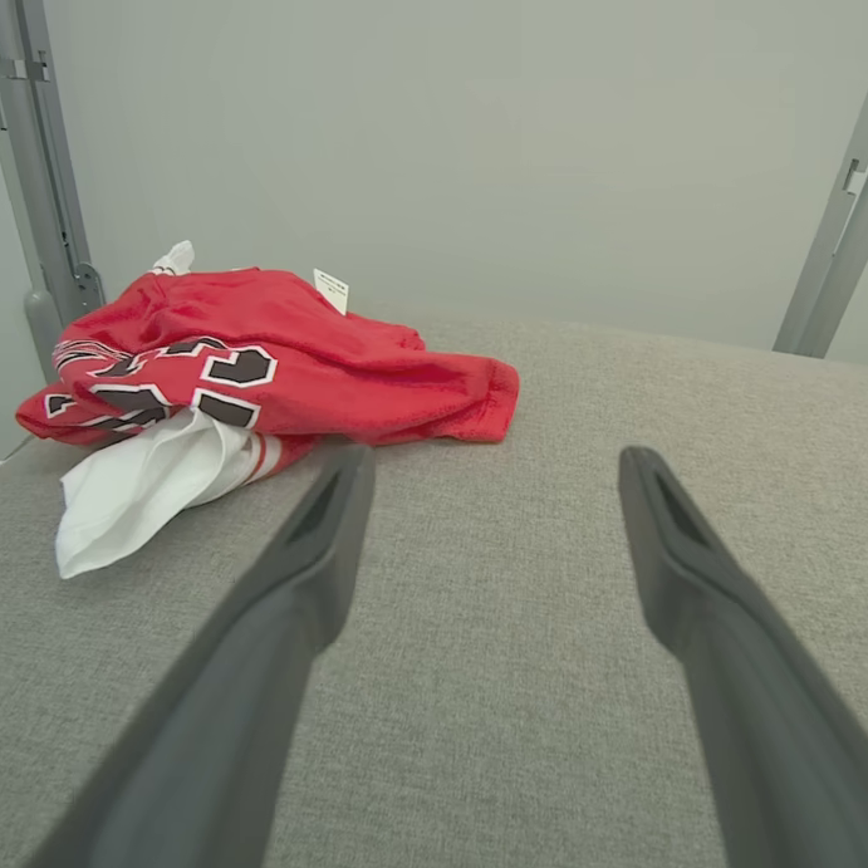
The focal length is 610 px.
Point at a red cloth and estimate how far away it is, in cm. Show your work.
Position in the image: (233, 343)
Edge pixels: (60, 343), (516, 396)
Size in the image = √((516 - 60)² + (396 - 343)²) = 459 px
True size ≈ 24.7 cm
Depth = focal length × true size / size in the image = 610 × 24.7 / 459 = 32.8 cm
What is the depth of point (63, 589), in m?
0.242
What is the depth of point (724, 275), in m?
0.789
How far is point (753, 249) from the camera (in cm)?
76.8
